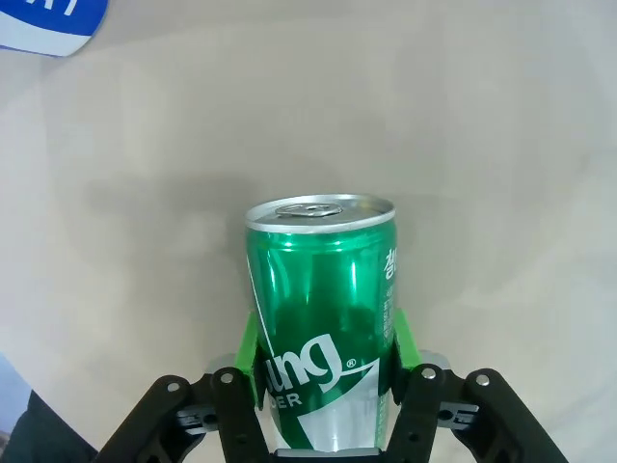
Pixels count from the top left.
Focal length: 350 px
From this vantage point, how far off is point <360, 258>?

10.2 centimetres

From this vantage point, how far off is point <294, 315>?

10.6 centimetres

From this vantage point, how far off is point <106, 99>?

13.1 centimetres

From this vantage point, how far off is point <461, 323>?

15.1 centimetres

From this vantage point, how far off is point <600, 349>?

15.3 centimetres

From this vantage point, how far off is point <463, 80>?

12.1 centimetres

